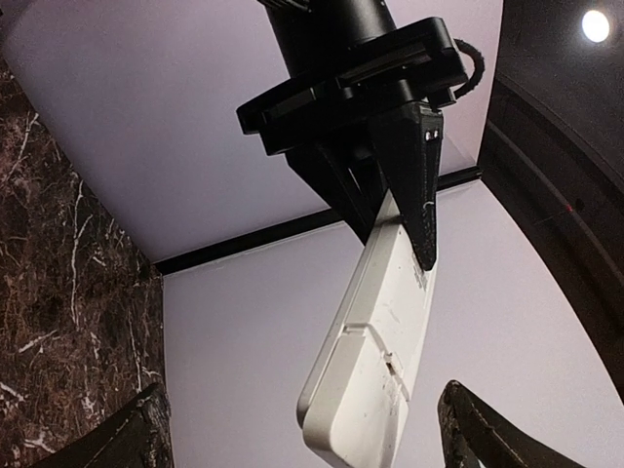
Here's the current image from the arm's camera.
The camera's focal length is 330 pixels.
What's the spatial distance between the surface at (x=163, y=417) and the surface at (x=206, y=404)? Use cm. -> 63.4
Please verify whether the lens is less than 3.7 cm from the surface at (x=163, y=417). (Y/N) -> N
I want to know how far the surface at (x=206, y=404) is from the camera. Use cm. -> 62.4
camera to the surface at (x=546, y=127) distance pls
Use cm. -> 212.1
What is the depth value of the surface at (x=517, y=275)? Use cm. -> 66.5
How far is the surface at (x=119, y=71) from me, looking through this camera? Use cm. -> 46.3
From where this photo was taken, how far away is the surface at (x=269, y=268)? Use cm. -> 82.0
